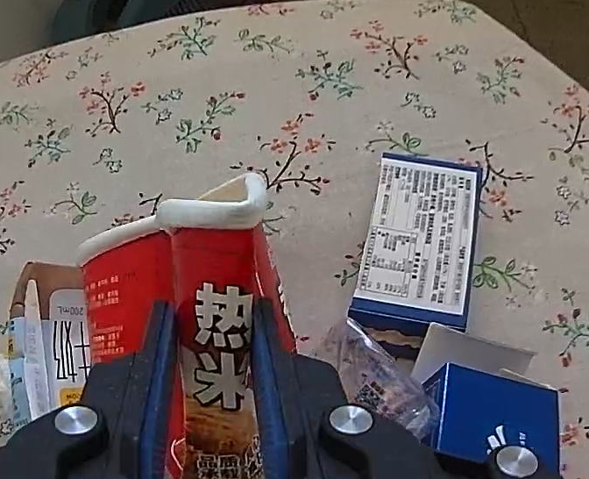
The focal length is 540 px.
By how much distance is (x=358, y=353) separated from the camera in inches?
7.02

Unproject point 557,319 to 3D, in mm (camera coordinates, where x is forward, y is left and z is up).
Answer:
(258, -138, -44)

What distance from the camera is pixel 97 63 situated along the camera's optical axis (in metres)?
0.375

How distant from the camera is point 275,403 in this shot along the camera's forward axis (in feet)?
0.286

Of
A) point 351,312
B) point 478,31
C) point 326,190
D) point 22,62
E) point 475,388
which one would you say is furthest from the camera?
point 22,62

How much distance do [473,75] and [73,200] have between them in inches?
10.81

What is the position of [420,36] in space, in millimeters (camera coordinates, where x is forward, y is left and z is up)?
(355, -92, 139)

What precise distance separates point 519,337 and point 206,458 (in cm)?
19.7

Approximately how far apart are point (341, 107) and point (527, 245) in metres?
0.141

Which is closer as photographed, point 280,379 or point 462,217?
point 280,379

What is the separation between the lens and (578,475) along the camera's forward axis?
21.8 cm

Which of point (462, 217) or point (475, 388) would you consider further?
point (462, 217)

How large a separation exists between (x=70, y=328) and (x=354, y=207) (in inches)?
6.41

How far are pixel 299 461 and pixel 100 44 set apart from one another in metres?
0.394

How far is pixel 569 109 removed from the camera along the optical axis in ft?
1.077

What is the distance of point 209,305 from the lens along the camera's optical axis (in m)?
0.112

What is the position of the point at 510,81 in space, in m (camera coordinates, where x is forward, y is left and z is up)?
(0.339, -0.151, 0.103)

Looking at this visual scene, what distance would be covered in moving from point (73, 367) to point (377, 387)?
0.491ft

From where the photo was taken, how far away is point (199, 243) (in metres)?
0.113

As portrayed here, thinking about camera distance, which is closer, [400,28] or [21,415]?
[21,415]

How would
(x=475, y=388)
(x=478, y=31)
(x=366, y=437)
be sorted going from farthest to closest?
(x=478, y=31)
(x=475, y=388)
(x=366, y=437)

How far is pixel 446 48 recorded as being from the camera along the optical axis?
0.348 meters

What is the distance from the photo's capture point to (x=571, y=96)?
1.088 ft
